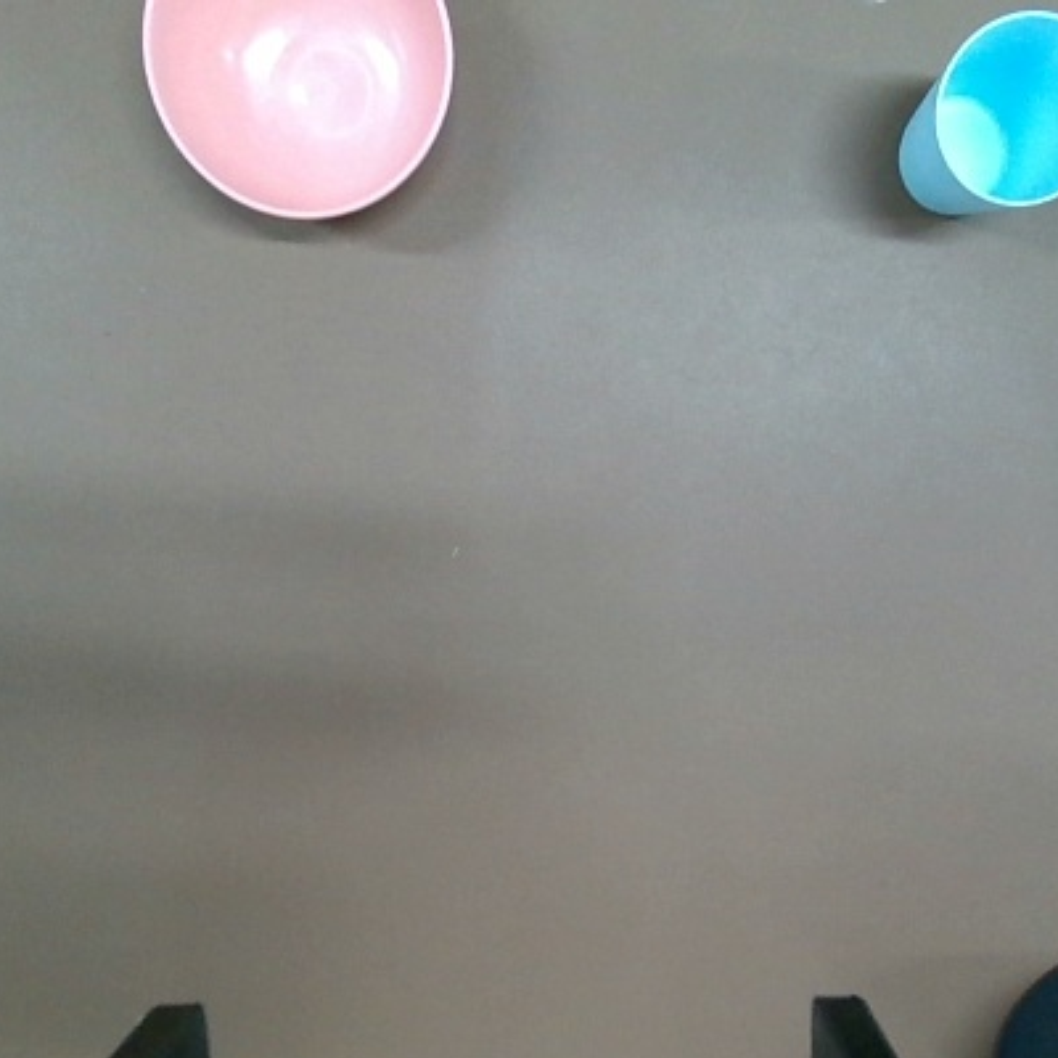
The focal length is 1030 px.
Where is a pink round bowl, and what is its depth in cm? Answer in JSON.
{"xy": [302, 104], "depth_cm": 48.1}
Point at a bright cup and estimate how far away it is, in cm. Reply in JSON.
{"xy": [1014, 120], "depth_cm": 48.5}
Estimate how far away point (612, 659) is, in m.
0.558
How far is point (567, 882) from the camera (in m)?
0.588
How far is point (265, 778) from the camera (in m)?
0.570
